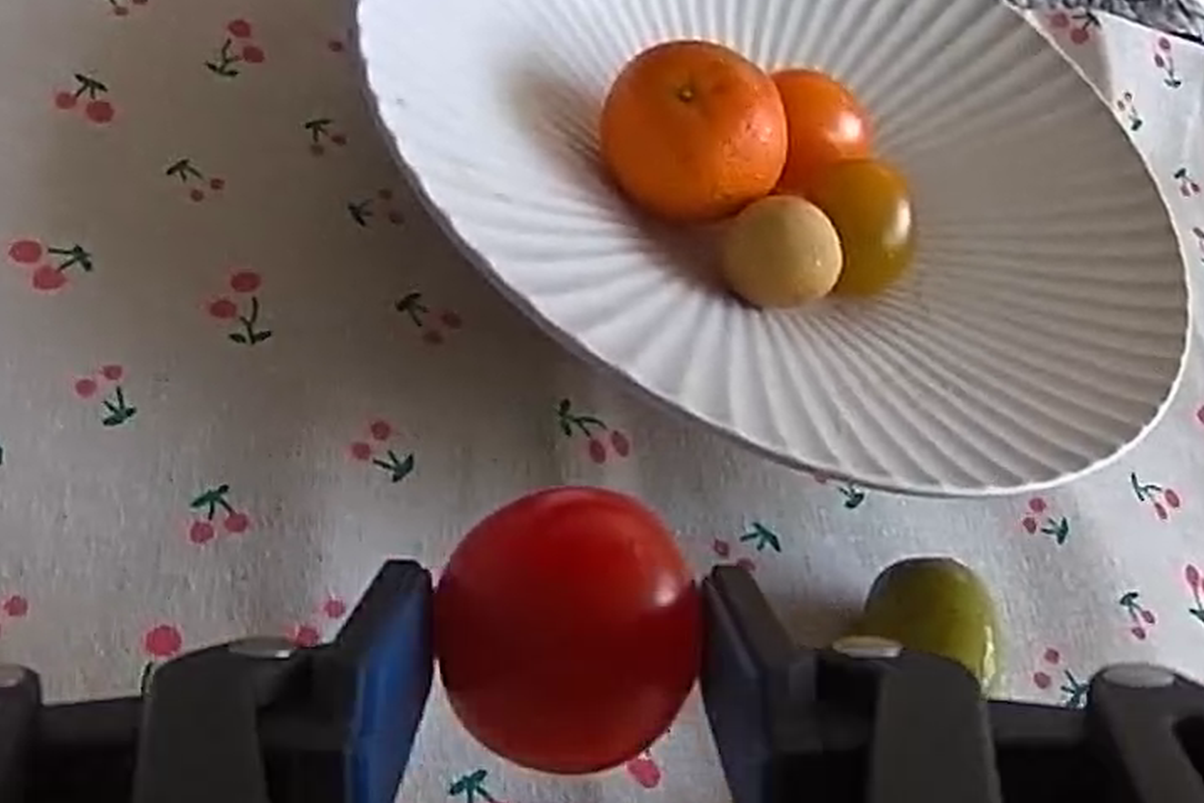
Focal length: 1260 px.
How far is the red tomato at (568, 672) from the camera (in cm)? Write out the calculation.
True size ~ 3.5 cm
Edge pixels: (568, 486), (568, 776)
Size in the image = 776 - 486 = 290 px
Distance = focal length * true size / size in the image = 1260 * 3.5 / 290 = 15.2 cm
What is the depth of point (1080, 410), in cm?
25.5
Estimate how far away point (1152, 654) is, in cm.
25.4
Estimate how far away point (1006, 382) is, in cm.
26.7
